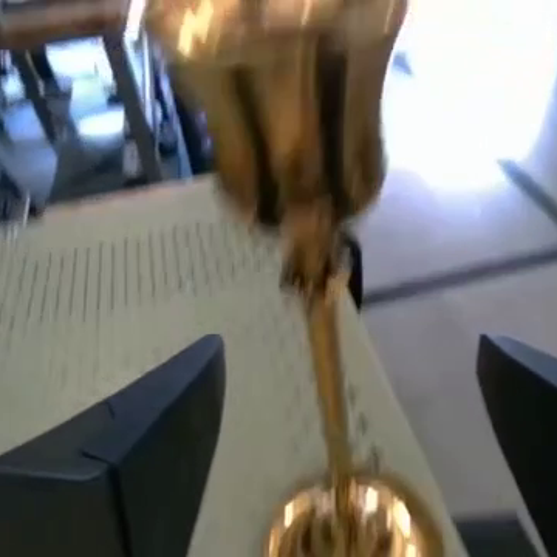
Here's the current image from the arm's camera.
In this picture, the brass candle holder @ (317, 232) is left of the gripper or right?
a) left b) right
a
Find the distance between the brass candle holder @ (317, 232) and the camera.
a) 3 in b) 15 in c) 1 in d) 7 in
a
